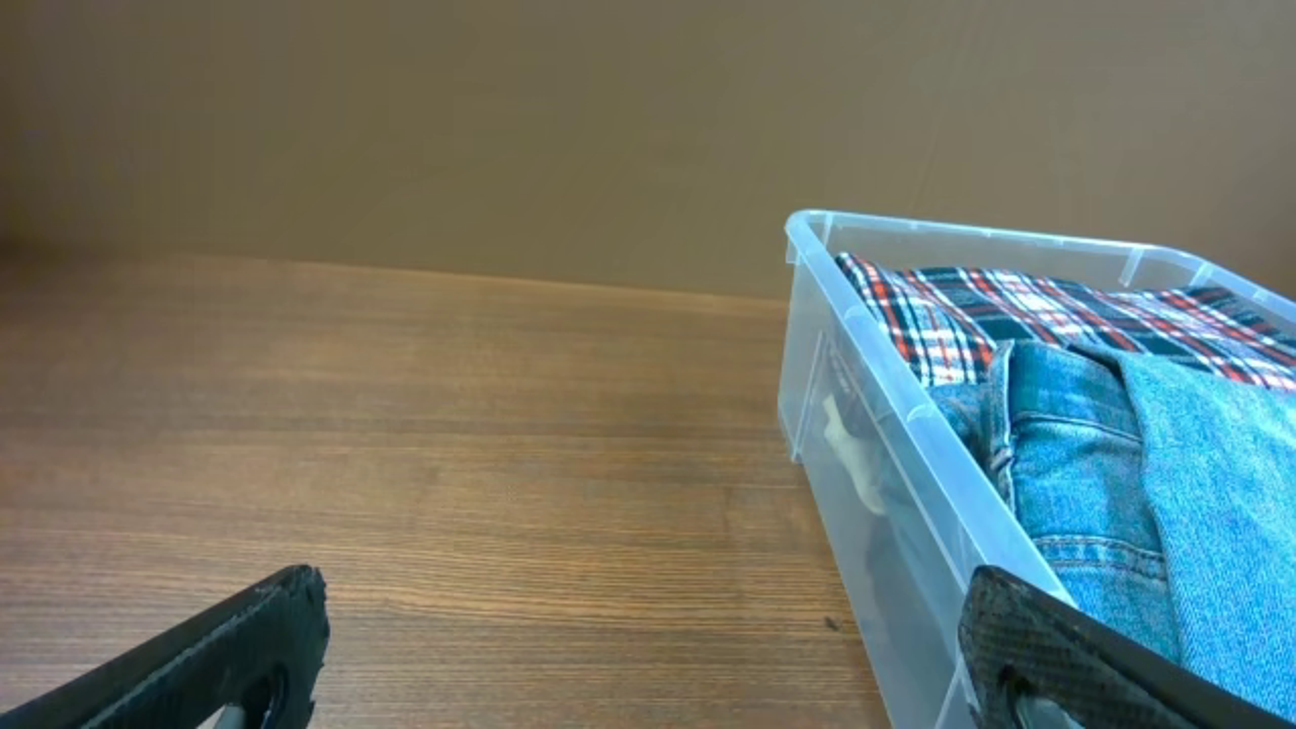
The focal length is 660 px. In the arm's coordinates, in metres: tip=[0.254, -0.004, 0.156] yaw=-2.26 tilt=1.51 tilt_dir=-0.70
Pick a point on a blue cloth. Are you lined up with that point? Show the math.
Blue cloth: pixel (1137, 452)
Where the gripper would land if lowered straight down: below the image
Gap right in the image ≈ 0.166 m
Gap up in the image ≈ 0.105 m
Image right, in the arm's axes = (cos(yaw), sin(yaw)) = (cos(-2.26), sin(-2.26)) = (-0.636, -0.772)
Image up, in the arm's axes = (-sin(yaw), cos(yaw)) = (0.772, -0.636)
Move = gap right × image right + gap up × image up = 0.166 × (-0.636, -0.772) + 0.105 × (0.772, -0.636) = (-0.025, -0.195) m
Target = tip + move = (0.254, -0.004) + (-0.025, -0.195) = (0.229, -0.199) m
Distance to move = √((-0.025)² + (-0.195)²) = 0.197 m
Lined up (within 0.02 m)? 0.197 ≥ 0.02, so no
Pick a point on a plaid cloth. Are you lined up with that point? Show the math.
Plaid cloth: pixel (946, 310)
Where the gripper would land if lowered straight down: below the image
Gap right in the image ≈ 0.157 m
Gap up in the image ≈ 0.234 m
Image right, in the arm's axes = (cos(yaw), sin(yaw)) = (cos(-2.26), sin(-2.26)) = (-0.636, -0.772)
Image up, in the arm's axes = (-sin(yaw), cos(yaw)) = (0.772, -0.636)
Move = gap right × image right + gap up × image up = 0.157 × (-0.636, -0.772) + 0.234 × (0.772, -0.636) = (0.081, -0.270) m
Target = tip + move = (0.254, -0.004) + (0.081, -0.270) = (0.335, -0.274) m
Distance to move = √(0.081² + (-0.270)²) = 0.282 m
Lined up (within 0.02 m)? 0.282 ≥ 0.02, so no
